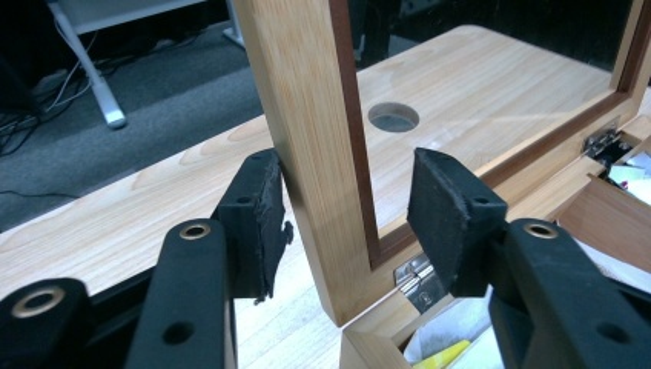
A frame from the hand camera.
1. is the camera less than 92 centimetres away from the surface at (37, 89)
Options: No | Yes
No
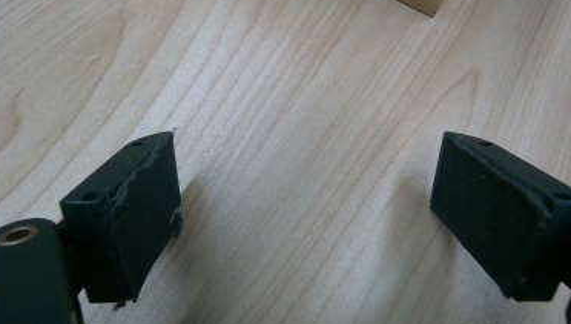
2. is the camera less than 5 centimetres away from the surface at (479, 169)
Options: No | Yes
No
